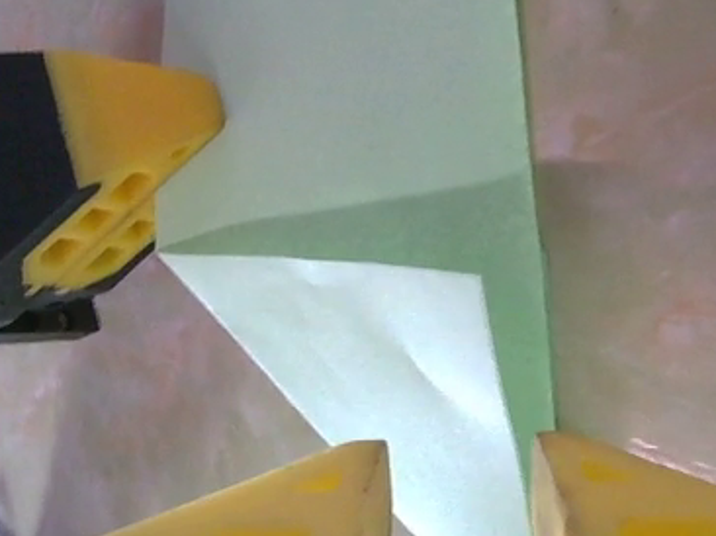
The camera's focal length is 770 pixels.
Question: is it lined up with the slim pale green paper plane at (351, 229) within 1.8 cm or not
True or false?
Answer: false

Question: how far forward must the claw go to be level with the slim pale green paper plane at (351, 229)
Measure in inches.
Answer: Estimated 3.6 in.

